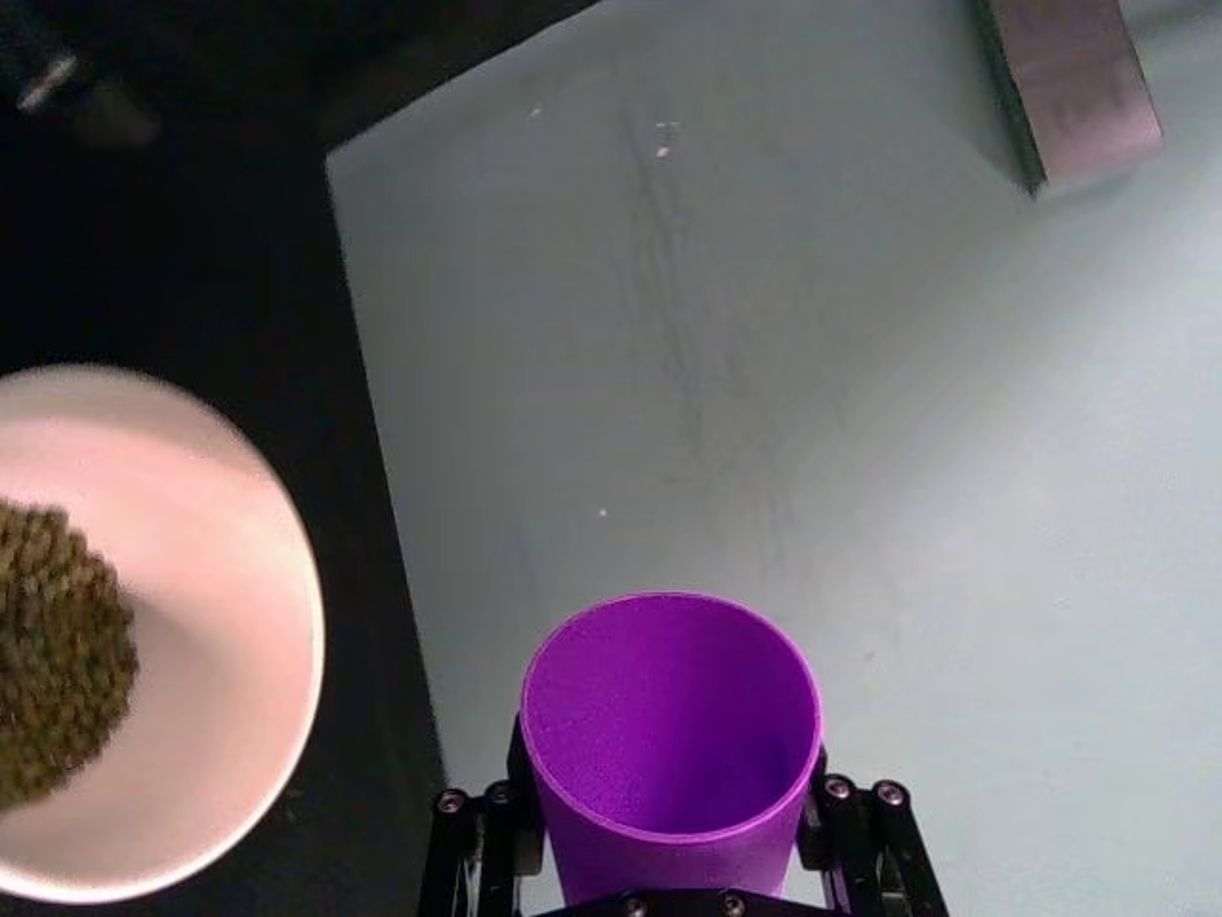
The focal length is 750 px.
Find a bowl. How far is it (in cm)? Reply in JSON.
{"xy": [212, 575], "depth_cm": 25.7}
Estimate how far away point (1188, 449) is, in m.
0.607
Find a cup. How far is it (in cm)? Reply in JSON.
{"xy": [669, 717], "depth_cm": 16.2}
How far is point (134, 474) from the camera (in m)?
0.232
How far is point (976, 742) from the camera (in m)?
0.637
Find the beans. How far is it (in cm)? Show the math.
Position in the image: (48, 652)
Endpoints: (69, 526), (69, 776)
Span in the image = 776 − 526 = 250 px
Actual span ≈ 7.7 cm
Distance = focal length × actual span ÷ span in the image = 750 × 7.7 ÷ 250 = 23.1 cm
